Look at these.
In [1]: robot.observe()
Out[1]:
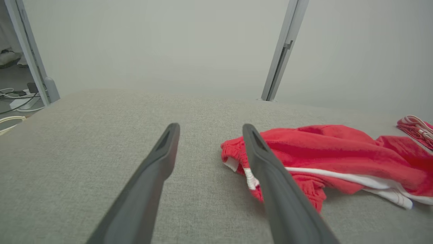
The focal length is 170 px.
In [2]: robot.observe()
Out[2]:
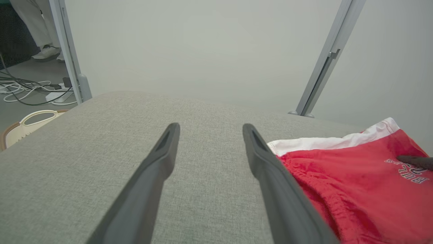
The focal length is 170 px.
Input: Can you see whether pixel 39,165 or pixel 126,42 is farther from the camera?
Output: Pixel 126,42
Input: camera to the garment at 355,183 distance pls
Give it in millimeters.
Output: 230 mm
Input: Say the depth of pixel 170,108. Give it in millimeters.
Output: 356 mm
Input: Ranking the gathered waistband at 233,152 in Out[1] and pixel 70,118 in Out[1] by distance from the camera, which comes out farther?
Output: Pixel 70,118 in Out[1]
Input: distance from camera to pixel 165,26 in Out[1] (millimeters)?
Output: 632 mm
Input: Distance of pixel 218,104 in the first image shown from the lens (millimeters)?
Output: 408 mm
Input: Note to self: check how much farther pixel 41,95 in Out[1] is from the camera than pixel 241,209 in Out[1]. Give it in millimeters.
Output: 623 mm
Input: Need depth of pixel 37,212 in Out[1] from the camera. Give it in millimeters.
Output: 162 mm
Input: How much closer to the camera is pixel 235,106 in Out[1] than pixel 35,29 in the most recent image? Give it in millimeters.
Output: 964 mm
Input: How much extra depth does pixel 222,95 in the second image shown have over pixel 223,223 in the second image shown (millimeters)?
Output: 561 mm
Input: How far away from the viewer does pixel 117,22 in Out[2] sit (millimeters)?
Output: 635 mm
